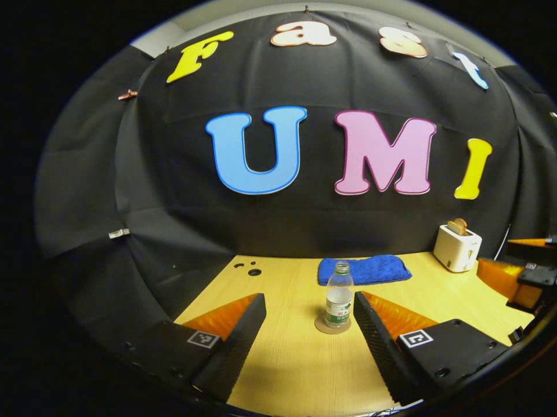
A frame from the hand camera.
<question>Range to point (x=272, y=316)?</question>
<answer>465 mm from the camera.</answer>
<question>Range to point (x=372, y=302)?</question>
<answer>120 mm from the camera.</answer>
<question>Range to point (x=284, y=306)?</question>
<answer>509 mm from the camera.</answer>
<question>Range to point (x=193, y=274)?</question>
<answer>773 mm from the camera.</answer>
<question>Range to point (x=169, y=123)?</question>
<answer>620 mm from the camera.</answer>
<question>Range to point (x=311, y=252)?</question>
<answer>716 mm from the camera.</answer>
